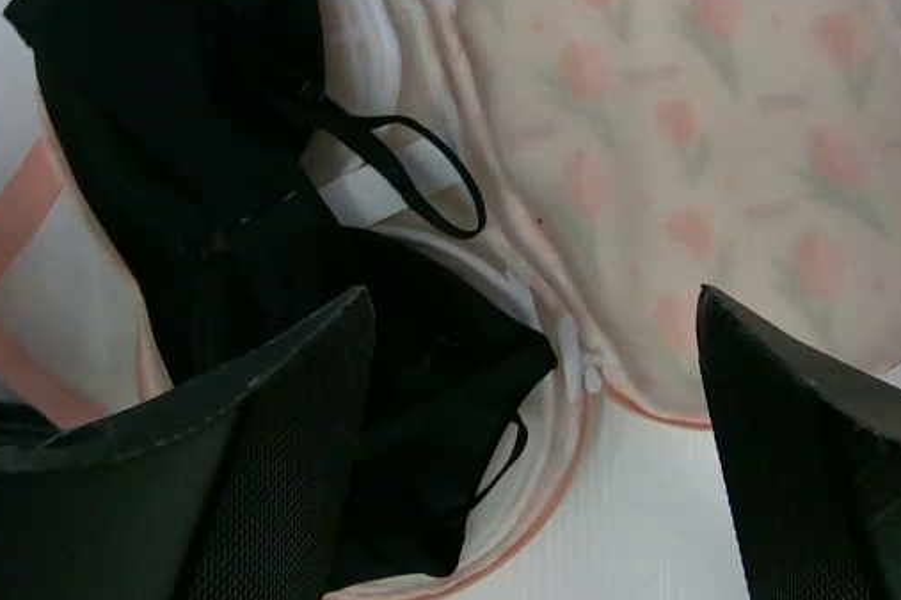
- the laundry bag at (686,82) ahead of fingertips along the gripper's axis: 15.8 centimeters
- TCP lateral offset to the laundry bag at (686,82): right 6.7 centimeters
